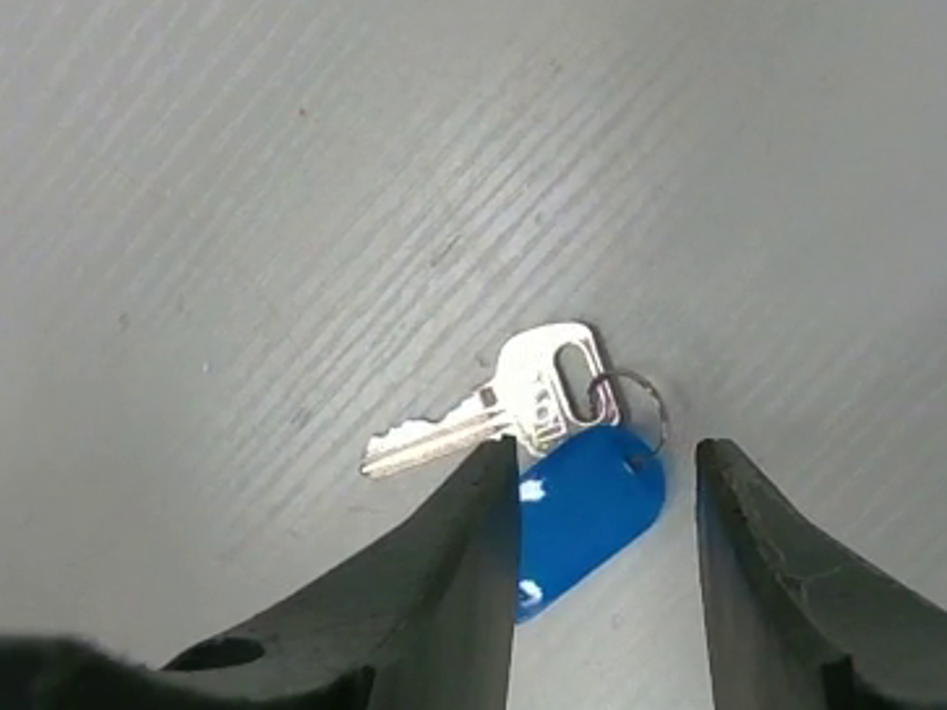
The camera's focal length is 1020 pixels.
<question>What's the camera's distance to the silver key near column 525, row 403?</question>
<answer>19.1 centimetres.</answer>
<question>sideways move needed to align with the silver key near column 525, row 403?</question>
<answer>Left: 1.6 centimetres.</answer>
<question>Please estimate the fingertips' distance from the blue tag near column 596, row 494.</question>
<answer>3.6 centimetres.</answer>
